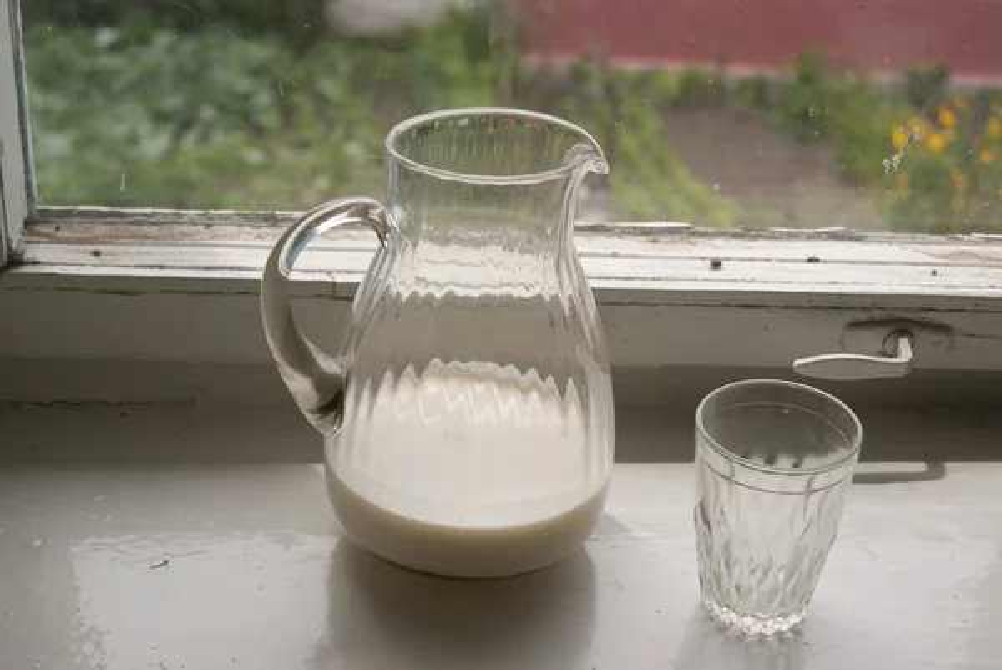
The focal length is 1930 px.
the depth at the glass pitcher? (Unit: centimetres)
83.7 cm
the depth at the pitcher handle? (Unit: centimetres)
82.4 cm
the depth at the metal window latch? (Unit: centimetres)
101.3 cm
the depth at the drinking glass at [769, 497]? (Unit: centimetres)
82.9 cm
